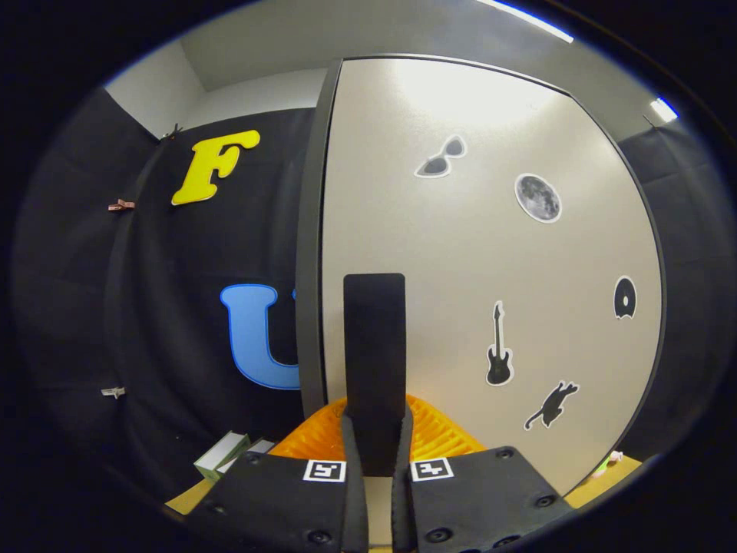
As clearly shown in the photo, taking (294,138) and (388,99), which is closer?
(388,99)

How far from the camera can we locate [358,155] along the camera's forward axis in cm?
16.4

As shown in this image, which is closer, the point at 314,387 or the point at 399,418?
the point at 399,418

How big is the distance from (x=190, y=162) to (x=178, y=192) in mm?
140

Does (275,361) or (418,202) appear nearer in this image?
(418,202)

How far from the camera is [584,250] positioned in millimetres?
139

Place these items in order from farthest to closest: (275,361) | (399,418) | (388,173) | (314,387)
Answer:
1. (275,361)
2. (388,173)
3. (314,387)
4. (399,418)

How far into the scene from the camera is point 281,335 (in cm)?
58.2

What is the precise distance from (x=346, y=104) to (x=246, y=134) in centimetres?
71.4

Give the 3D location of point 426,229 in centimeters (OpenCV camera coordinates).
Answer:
(3.7, -3.4, 15.1)

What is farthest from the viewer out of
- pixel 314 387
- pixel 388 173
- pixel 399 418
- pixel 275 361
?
pixel 275 361

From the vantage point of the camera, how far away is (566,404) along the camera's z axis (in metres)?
0.123

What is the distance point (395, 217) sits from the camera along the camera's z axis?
15.4 centimetres

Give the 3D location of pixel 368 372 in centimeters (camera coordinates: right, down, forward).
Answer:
(0.0, 5.0, 10.5)

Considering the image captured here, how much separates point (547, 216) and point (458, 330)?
0.121 meters

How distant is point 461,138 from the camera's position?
0.161 metres

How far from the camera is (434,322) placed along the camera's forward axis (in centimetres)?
14.3

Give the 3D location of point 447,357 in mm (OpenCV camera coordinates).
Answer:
(49, 57, 140)

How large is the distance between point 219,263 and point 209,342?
249mm

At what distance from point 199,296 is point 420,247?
65.7 centimetres

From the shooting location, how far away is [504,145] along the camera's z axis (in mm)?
158

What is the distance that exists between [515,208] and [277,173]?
66.8cm

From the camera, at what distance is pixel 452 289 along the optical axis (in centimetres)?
14.5
